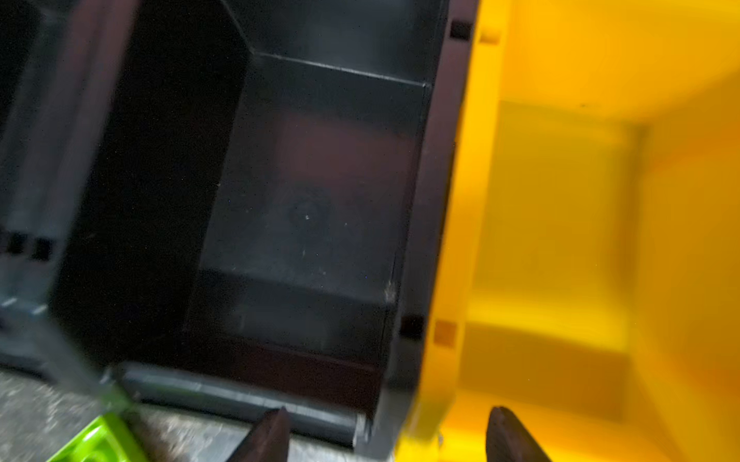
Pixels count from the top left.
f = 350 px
**What's the distance from my viewpoint to the spot at pixel x=519, y=399 (millimetres)? Digits only.**
165

**From the camera's point of view, is the spot at pixel x=298, y=363 more than 400mm away? Write 1 for yes and 0 for no.**
0

**I'd like to know the distance between the spot at pixel x=560, y=363 and the spot at pixel x=36, y=156. Answer in millimetres. Digits only.**
218

**Work out how far the spot at pixel x=519, y=399 is from the spot at pixel x=265, y=348. Answer in millimetres. Digits only.**
125

**Please tell me the depth of the spot at pixel x=265, y=348 as seen from the camera. Answer in millimetres. Digits only.**
175

**Tell me how far into the scene the spot at pixel x=444, y=246 sits, measured from the camera. Answer in millimetres. Digits only.**
103

**how far away is the spot at pixel x=67, y=177 from the spot at pixel x=444, y=246
Answer in millimetres. Digits only.**
116

**How much farther than the spot at pixel x=36, y=156 is the spot at pixel x=560, y=363 from the camera (millimetres)? Digits only.**
53

